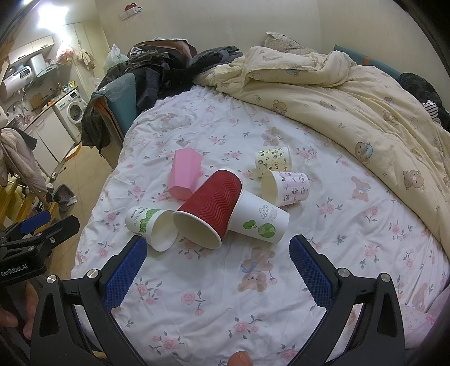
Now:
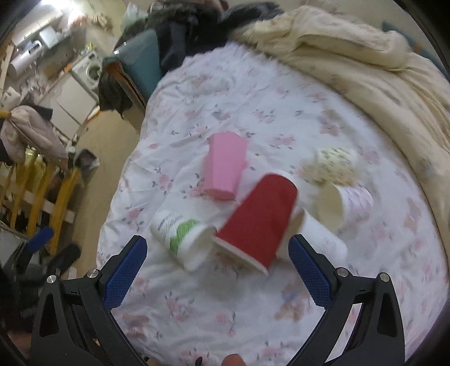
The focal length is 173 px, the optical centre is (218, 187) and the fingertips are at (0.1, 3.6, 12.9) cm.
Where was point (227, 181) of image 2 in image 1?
[186, 181]
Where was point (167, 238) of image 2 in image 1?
[138, 222]
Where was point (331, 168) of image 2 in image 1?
[266, 162]
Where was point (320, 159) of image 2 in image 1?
[257, 157]
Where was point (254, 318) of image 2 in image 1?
[219, 294]
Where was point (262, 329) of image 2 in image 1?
[228, 304]
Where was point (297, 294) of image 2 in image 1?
[256, 265]
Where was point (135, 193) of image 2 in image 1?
[114, 200]
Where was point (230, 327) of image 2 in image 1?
[197, 306]
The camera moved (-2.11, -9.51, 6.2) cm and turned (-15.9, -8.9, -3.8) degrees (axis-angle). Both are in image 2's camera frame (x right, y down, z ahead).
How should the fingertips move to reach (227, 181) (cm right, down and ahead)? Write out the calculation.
Match in image 1: (186, 181)
Lens distortion: small
With the camera's turn undone = (186, 181) rotated by (15.9, 8.9, 3.8) degrees = (215, 130)
Parallax in y = 130 - 181 = -51 px
Pixels from centre = 130 - 187 = -57 px
Depth = (focal length * move down - pixels from centre * move ahead) / parallax = (173 * (-9.51) - (-57) * 6.2) / (-51) = (-1645.23 - (-353.4)) / (-51) = -1291.83 / (-51) = 25.3 cm
Right of the camera = (x - centre x) * depth / focal length = (227 - 218) * 25.3 / 173 = 1.3 cm
Down from the camera = (y - centre y) * depth / focal length = (181 - 187) * 25.3 / 173 = -0.9 cm
From the fingertips = (right, down, depth) - fingertips = (1.3, -0.9, 25.3) - (0.1, 3.6, 12.9) = (1.2, -4.5, 12.4) cm
Between the fingers? no
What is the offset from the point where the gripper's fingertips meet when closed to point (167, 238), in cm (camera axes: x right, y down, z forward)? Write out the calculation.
Match in image 1: (138, 222)
Lens distortion: small
With the camera's turn undone = (138, 222) rotated by (15.9, 8.9, 3.8) degrees = (169, 169)
Parallax in y = 169 - 238 = -69 px
Pixels from centre = 169 - 187 = -18 px
Depth = (focal length * move down - pixels from centre * move ahead) / parallax = (173 * (-9.51) - (-18) * 6.2) / (-69) = (-1645.23 - (-111.6)) / (-69) = -1533.63 / (-69) = 22.2 cm
Right of the camera ≈ -6.9 cm
Down from the camera ≈ 7.0 cm
From the fingertips = (right, down, depth) - fingertips = (-6.9, 7.0, 22.2) - (0.1, 3.6, 12.9) = (-7.0, 3.4, 9.3) cm
Between the fingers? no
